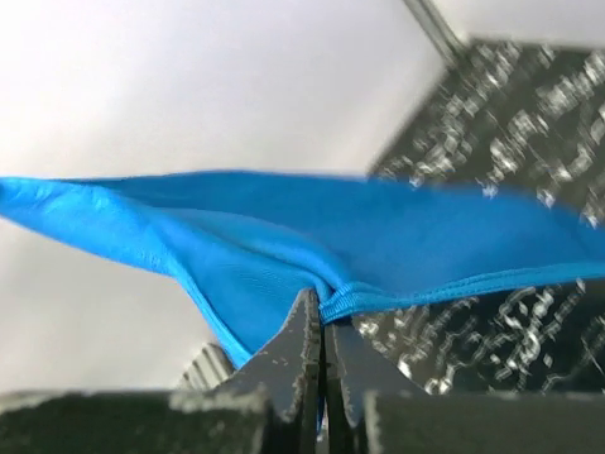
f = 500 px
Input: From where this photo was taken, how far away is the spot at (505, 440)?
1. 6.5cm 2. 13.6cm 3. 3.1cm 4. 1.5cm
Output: 3
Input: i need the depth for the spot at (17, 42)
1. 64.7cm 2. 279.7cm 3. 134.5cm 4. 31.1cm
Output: 1
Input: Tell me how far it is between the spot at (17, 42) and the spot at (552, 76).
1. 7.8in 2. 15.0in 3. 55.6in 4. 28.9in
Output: 4
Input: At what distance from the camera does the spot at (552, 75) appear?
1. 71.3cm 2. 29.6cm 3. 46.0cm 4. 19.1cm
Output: 1
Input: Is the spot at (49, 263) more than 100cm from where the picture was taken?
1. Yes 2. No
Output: 2
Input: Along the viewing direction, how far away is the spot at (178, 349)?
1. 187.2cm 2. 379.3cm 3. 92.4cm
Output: 3
